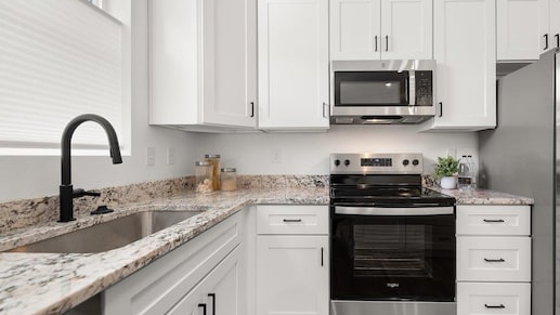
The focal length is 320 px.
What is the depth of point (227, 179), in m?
2.457
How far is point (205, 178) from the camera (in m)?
2.469
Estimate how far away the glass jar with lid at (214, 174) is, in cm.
250.8
